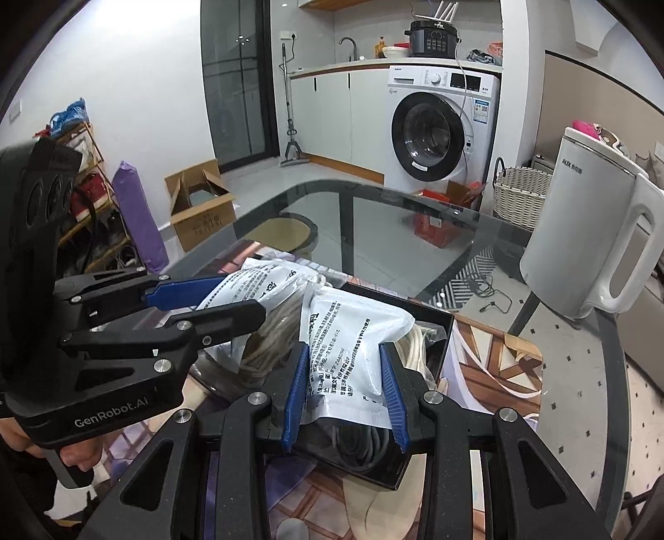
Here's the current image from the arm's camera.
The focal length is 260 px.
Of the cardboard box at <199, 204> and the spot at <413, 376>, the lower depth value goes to the spot at <413, 376>.
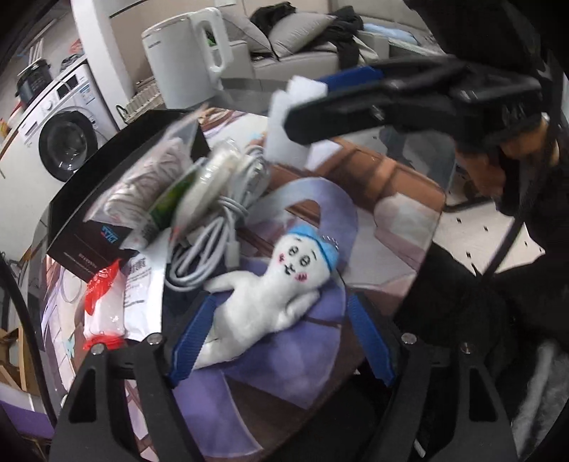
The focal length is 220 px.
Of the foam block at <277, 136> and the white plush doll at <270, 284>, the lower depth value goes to the foam block.
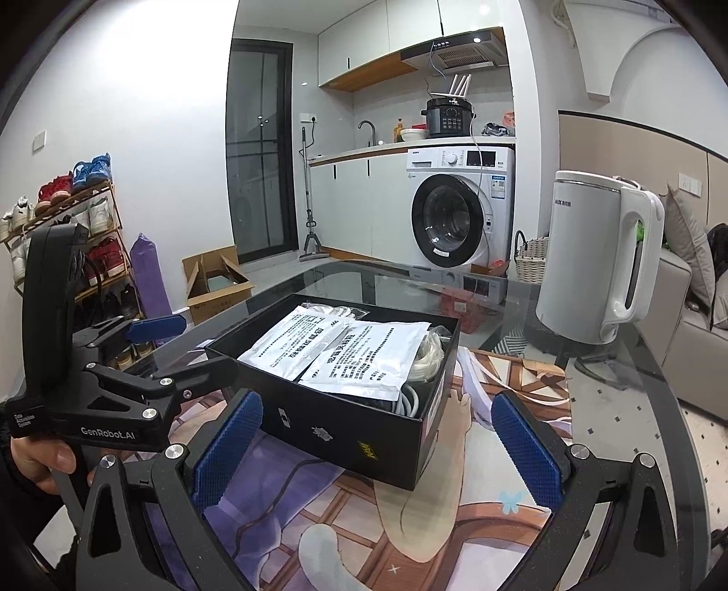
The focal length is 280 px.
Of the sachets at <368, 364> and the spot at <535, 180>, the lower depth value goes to the sachets at <368, 364>.
